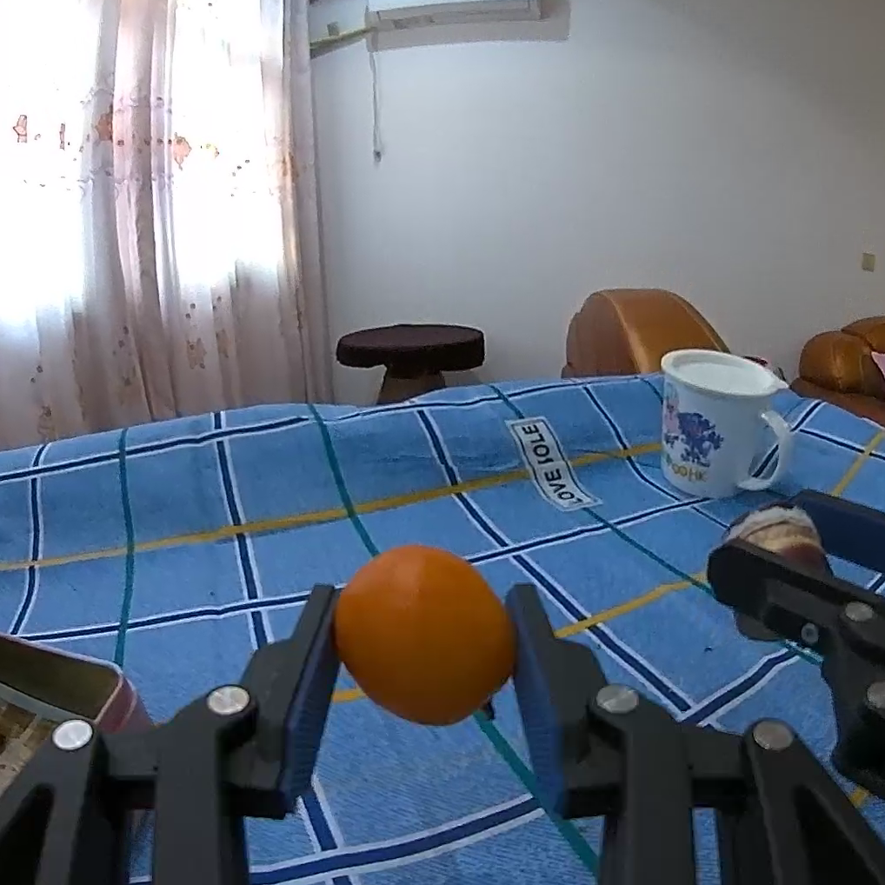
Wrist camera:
Estimate the round orange fruit at pixel (426, 637)'s real width, not how big it looks in the image. [cm] Roughly is fine. Tell me briefly. -> Approximately 3 cm.
When you look at this photo, can you tell me which of the two, the round orange fruit at pixel (426, 637) or the blue checked cloth, is positioned farther away from the camera that took it? Tell me briefly. -> Looks like the blue checked cloth.
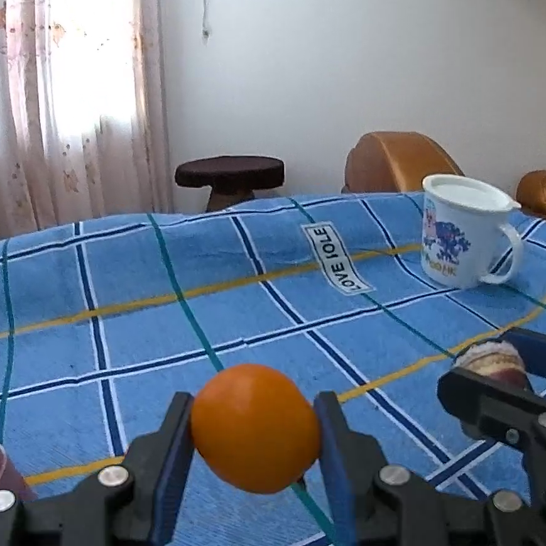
When you look at this photo, can you tell me which of the two, the round orange fruit at pixel (256, 430) or the blue checked cloth, is positioned farther away from the camera that took it? Tell me briefly. -> Looks like the blue checked cloth.
